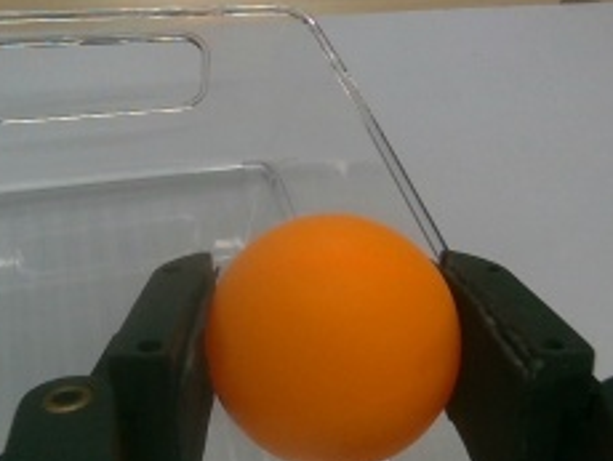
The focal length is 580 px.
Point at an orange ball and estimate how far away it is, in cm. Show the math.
Location: (334, 337)
Edges: (206, 342), (459, 342)
Apparent span = 459 − 206 = 253 px
Real span ≈ 3.3 cm
Depth = focal length × real span / apparent span = 580 × 3.3 / 253 = 7.6 cm
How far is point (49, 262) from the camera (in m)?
0.222
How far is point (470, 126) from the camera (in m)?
0.306
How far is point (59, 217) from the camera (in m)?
0.235
